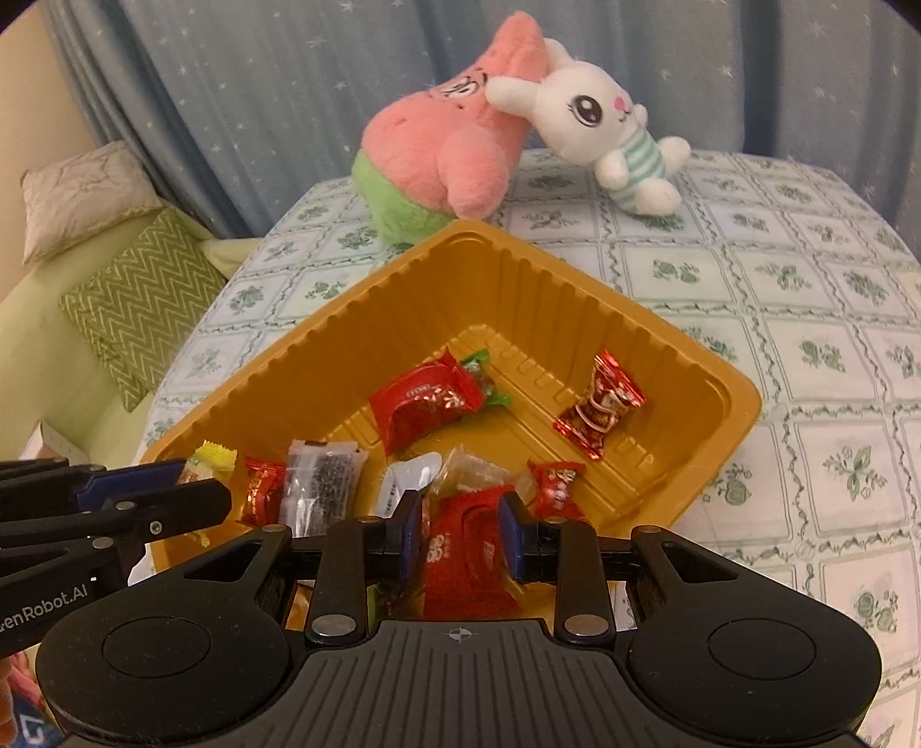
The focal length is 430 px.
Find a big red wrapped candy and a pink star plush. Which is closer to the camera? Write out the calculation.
Big red wrapped candy: at (423, 403), depth ≈ 23.4 cm
Pink star plush: at (449, 133), depth ≈ 29.1 cm
Depths: 23.4 < 29.1
Answer: big red wrapped candy
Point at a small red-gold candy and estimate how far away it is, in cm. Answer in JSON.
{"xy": [599, 403], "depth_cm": 21.2}
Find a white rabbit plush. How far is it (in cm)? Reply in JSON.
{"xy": [605, 115], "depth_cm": 28.3}
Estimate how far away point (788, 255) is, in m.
0.28
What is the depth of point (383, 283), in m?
0.25
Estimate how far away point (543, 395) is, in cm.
25.4
